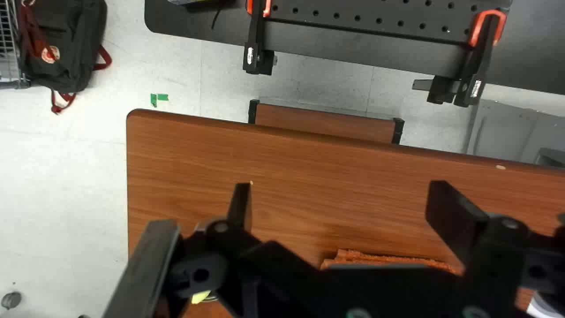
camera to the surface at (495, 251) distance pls About 95 mm
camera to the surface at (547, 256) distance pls About 111 mm
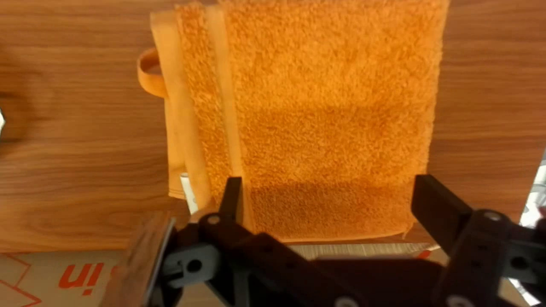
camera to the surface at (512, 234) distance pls About 113 mm
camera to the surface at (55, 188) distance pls About 279 mm
